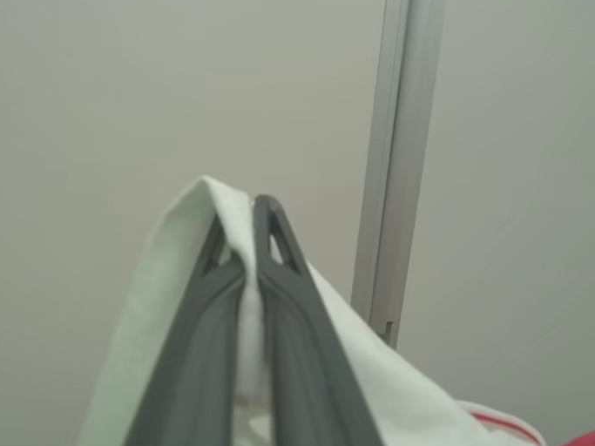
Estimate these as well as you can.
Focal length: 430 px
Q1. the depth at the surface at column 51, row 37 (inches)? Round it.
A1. 13 in

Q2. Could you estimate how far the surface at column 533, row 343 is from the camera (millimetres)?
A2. 581 mm

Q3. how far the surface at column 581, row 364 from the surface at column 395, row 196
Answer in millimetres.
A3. 380 mm

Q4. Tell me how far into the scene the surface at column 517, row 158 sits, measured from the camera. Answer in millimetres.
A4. 512 mm

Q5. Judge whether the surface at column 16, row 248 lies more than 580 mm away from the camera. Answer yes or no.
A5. No

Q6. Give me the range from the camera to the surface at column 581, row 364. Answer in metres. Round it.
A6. 0.62 m

